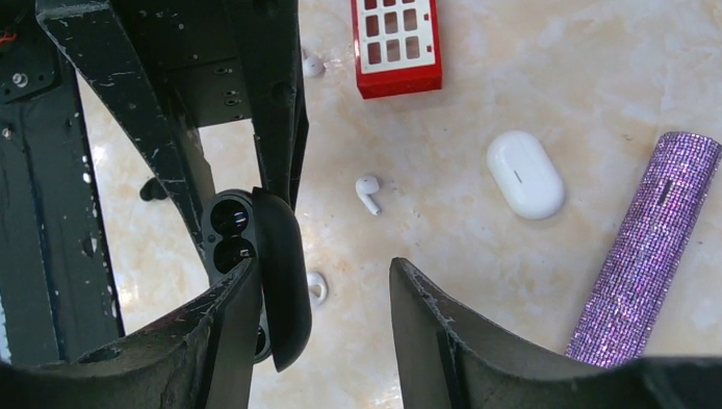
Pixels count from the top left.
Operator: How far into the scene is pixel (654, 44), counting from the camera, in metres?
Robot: 0.338 m
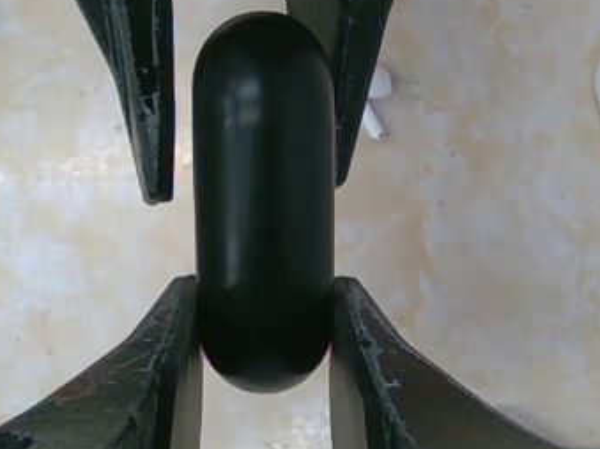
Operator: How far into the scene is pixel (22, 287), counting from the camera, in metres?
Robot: 0.339 m
